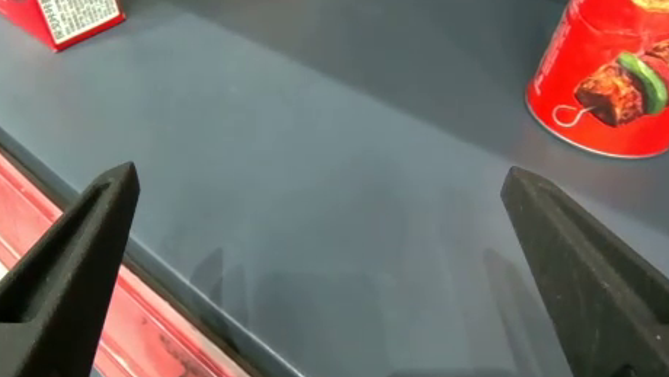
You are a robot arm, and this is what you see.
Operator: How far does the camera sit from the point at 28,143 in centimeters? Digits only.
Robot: 22.5
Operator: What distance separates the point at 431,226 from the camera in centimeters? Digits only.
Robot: 20.5
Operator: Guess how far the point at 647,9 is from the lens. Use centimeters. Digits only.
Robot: 19.0
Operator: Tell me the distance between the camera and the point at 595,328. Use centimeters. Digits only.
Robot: 9.1
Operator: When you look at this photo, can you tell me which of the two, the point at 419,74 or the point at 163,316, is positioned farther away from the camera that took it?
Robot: point at 419,74
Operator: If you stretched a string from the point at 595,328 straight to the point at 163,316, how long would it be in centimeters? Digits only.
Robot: 14.4
